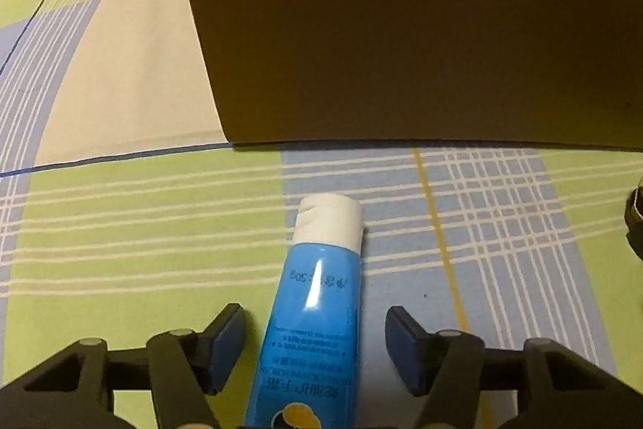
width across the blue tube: 3.2 cm
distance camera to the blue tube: 13.8 cm
